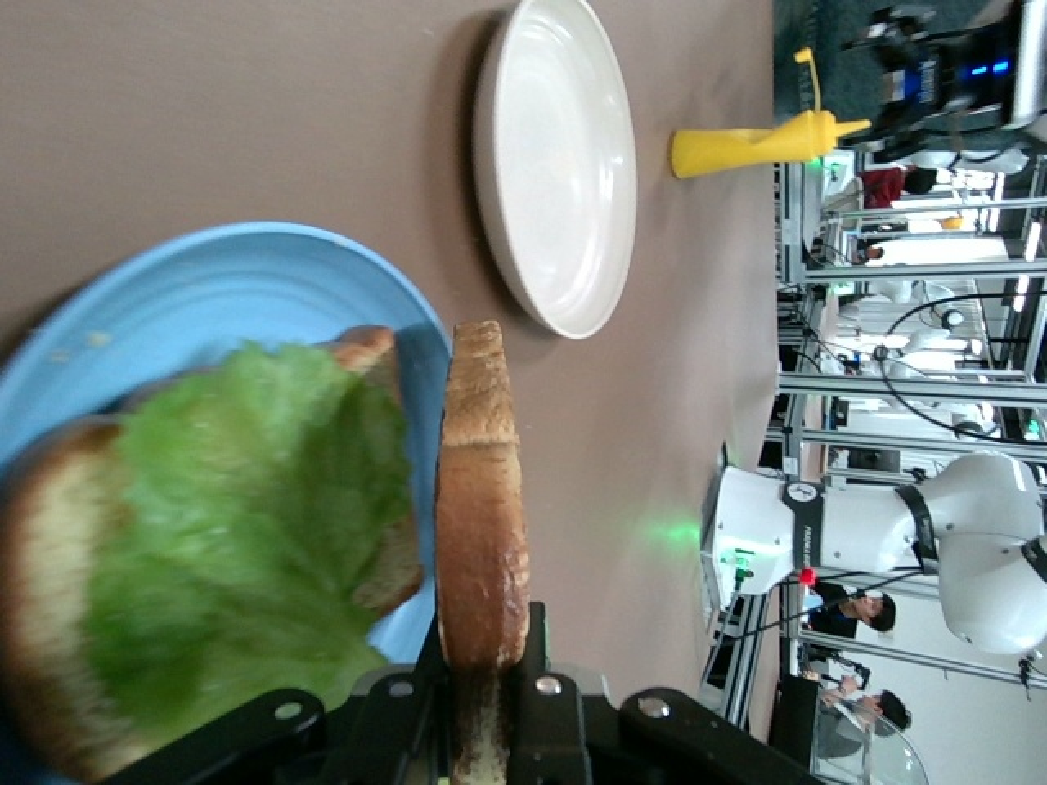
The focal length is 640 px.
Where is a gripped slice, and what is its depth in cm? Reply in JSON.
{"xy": [485, 491], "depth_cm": 12.6}
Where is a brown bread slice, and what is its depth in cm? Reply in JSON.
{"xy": [48, 542], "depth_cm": 15.2}
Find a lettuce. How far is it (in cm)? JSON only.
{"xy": [246, 525], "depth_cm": 18.0}
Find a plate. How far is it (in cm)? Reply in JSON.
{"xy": [213, 293], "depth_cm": 20.2}
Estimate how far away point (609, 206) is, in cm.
46.0
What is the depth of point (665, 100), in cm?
61.4
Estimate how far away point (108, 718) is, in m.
0.159
